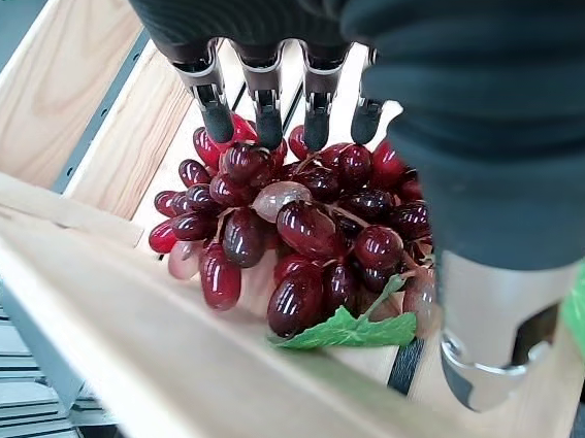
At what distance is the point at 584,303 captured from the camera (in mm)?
136

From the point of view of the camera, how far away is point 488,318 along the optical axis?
0.07 m

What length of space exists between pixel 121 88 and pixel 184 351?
0.925 feet

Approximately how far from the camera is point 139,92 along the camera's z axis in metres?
0.31

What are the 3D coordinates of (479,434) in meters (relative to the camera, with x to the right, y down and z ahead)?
(0.090, 0.104, 0.144)

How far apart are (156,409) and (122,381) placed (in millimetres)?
12

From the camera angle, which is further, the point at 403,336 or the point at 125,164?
the point at 125,164

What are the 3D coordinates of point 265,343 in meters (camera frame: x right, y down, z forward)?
(-0.012, 0.057, 0.144)

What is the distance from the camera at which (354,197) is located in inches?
7.10

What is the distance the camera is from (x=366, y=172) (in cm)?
18.6

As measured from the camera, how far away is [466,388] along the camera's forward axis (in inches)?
3.20

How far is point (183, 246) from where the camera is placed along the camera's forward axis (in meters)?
0.20

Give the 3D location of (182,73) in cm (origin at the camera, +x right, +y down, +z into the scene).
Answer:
(-4.4, -5.8, 13.9)

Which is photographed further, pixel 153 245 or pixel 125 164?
pixel 125 164

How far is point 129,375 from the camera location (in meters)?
0.07

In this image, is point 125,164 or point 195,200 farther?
point 125,164

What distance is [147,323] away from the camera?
0.11 meters

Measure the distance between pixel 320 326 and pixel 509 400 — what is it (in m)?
0.10

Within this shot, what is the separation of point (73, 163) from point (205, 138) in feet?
0.41

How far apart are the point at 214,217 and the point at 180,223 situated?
19 mm

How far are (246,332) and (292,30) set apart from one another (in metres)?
0.12

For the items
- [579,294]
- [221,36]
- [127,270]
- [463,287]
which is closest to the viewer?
[463,287]

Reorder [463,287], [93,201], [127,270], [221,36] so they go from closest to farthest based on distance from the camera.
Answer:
[463,287] < [221,36] < [127,270] < [93,201]
